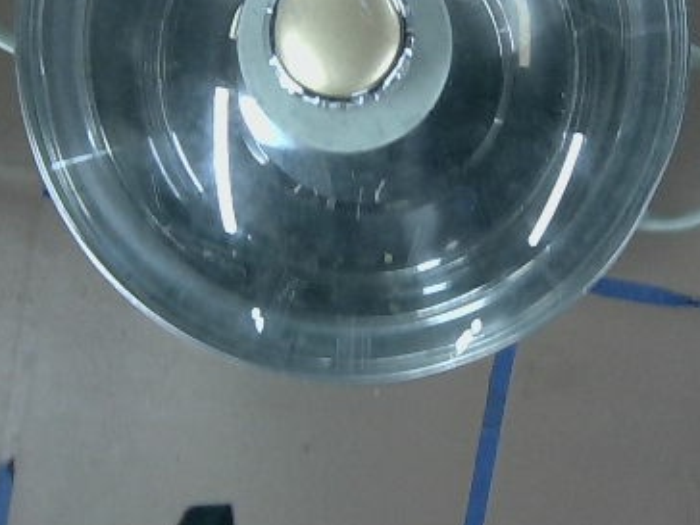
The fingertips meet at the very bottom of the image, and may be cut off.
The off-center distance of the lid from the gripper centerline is 3 centimetres to the left.
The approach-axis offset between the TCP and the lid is 11 centimetres.
